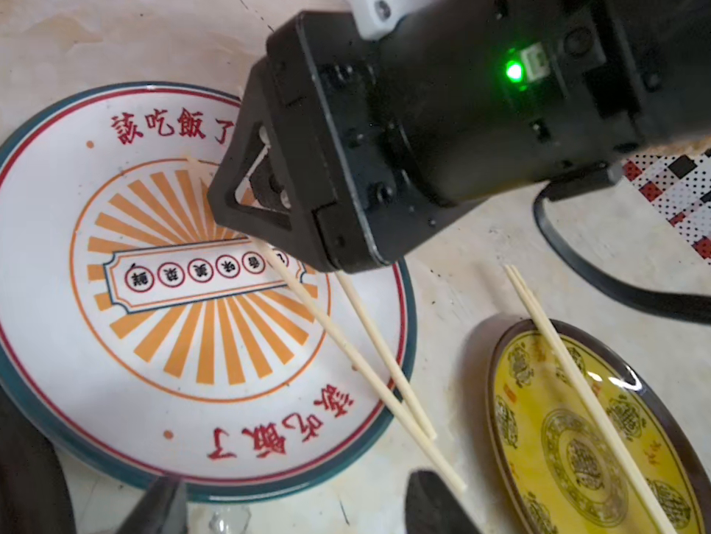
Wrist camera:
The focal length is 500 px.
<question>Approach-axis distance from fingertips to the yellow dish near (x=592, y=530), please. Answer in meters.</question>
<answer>The yellow dish near (x=592, y=530) is 0.090 m ahead.</answer>
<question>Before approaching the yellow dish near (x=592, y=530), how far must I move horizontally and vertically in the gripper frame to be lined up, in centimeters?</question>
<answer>The alignment correction needed for the yellow dish near (x=592, y=530) in the tool frame is 14.7 cm to the right and 15.0 cm down.</answer>
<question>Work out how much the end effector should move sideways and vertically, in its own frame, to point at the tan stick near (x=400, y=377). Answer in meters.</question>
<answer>In the gripper's own frame, pointing the fingers straight at the tan stick near (x=400, y=377) calls for a shift of 0.047 m to the right and 0.069 m down.</answer>
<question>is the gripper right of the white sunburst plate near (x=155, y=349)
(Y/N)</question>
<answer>Y</answer>
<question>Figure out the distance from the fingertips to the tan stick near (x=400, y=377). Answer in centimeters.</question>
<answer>approx 13.2 cm</answer>
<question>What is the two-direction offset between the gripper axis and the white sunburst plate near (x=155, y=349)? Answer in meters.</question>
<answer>Go 0.056 m to the left and 0.048 m down.</answer>
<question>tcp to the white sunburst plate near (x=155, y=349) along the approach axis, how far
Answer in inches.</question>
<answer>Roughly 3.7 in ahead of the tips.</answer>
